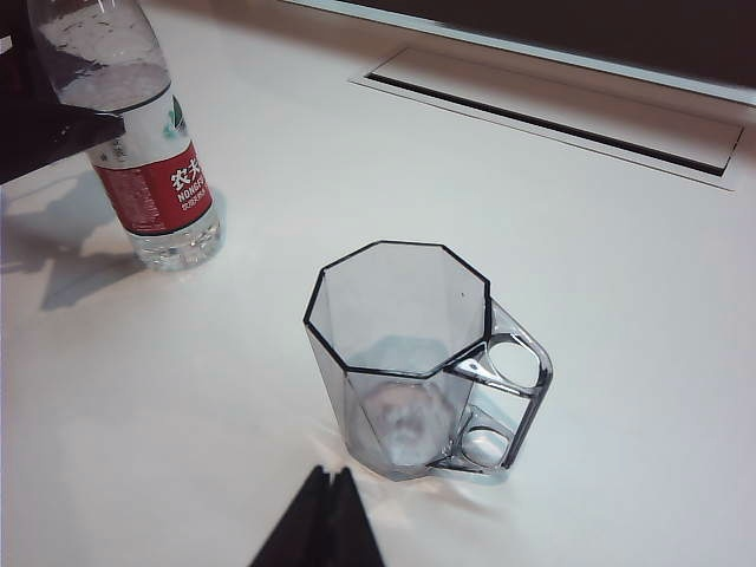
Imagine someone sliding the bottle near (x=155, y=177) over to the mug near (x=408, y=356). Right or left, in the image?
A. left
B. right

B. right

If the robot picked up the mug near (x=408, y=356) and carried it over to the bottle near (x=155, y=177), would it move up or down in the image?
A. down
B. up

B. up

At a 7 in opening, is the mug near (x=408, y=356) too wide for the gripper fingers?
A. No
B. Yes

A. No

